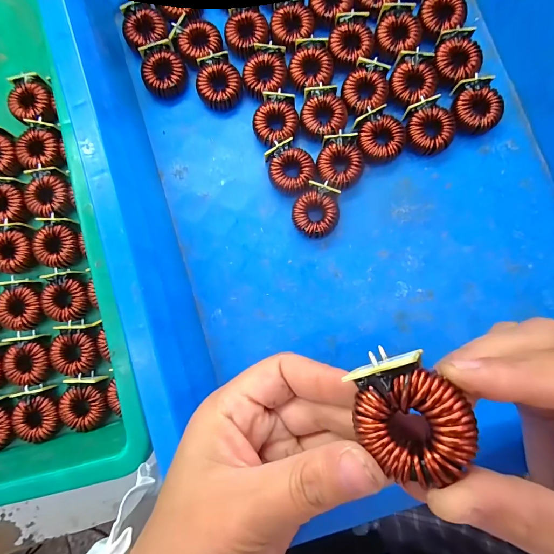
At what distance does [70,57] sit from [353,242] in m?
0.222

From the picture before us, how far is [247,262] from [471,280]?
0.581 feet

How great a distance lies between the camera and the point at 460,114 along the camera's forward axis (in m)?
0.252

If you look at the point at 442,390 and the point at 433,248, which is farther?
the point at 433,248

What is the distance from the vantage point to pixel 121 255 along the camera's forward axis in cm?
17.8

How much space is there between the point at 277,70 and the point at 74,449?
33.6cm

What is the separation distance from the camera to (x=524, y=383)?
96mm

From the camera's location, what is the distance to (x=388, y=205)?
0.266 metres

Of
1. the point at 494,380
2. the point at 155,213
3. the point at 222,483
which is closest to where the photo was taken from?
the point at 494,380

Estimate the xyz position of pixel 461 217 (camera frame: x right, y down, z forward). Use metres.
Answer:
(0.147, -0.048, 0.262)

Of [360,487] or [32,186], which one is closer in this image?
[360,487]

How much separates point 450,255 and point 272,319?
5.90 inches

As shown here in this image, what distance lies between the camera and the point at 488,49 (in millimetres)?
275

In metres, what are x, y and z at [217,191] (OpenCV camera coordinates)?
(-0.050, -0.072, 0.274)

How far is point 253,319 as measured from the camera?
262mm

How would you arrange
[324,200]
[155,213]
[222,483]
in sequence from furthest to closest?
[324,200] → [155,213] → [222,483]

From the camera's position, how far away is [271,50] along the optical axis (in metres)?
0.266

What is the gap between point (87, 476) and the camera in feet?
0.610

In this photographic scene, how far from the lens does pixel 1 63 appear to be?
29.6 centimetres

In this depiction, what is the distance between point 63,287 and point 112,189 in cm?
12.1

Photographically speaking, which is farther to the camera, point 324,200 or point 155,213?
point 324,200

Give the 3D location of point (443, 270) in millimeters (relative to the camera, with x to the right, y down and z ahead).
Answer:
(131, -5, 257)

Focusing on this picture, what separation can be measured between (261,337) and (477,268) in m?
0.179
